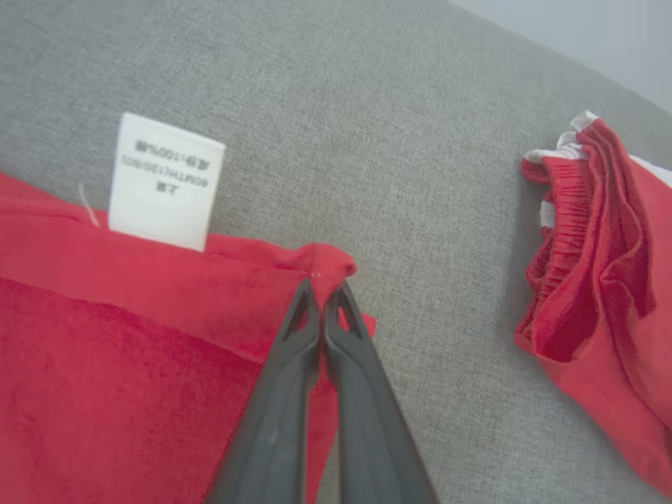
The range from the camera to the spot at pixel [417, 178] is 0.183 meters.
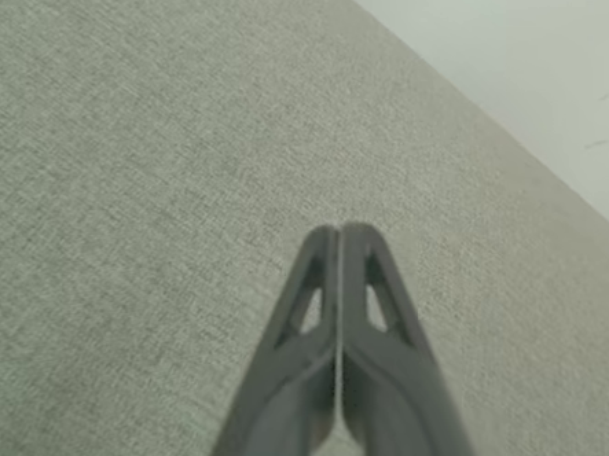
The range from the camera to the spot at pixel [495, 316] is 0.276 meters.
